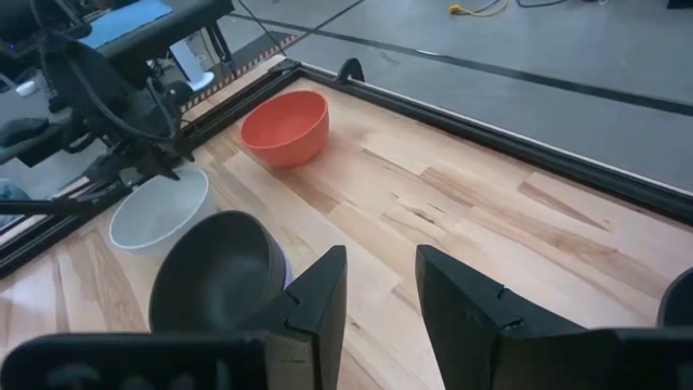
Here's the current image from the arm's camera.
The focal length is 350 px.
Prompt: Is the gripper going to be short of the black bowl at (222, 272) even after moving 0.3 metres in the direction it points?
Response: no

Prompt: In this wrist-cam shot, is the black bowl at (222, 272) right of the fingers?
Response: no

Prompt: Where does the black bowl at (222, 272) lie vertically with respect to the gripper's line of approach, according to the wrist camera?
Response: down 0.148 metres

